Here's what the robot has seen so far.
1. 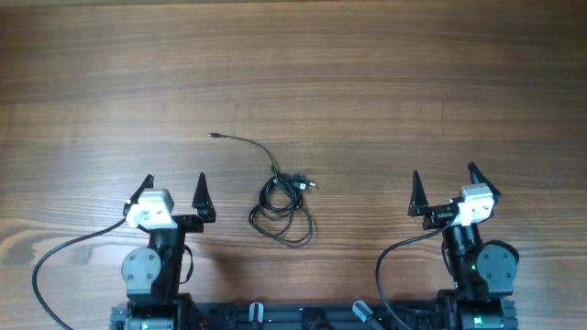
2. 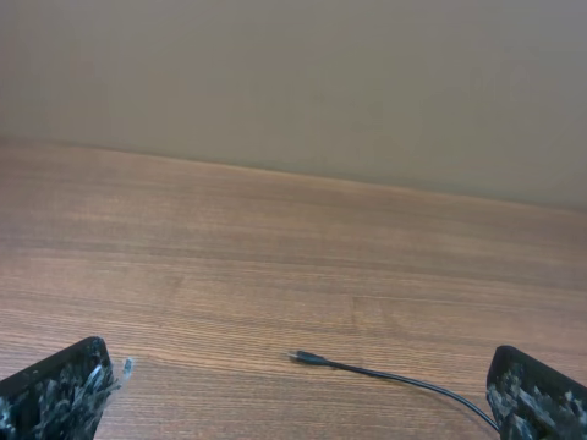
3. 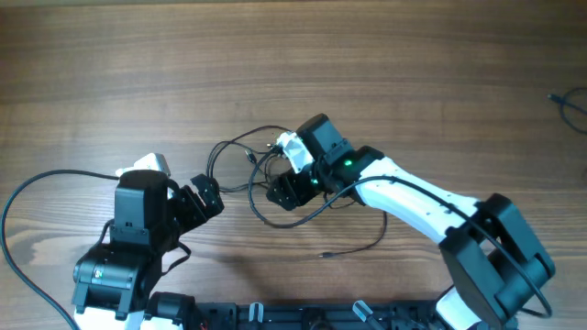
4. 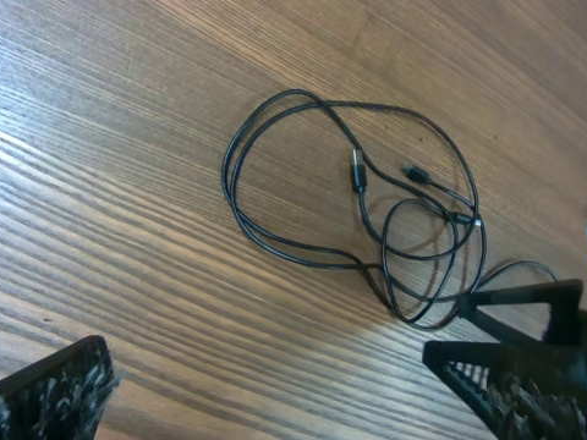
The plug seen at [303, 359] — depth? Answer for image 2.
The plug seen at [303, 359] sits about 31.0 cm away.
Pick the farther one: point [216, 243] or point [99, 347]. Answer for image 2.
I think point [216, 243].
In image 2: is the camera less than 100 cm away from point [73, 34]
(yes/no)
Yes
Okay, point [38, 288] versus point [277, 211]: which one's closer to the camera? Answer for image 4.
Point [38, 288].
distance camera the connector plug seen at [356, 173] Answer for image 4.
Roughly 31.1 cm from the viewpoint.
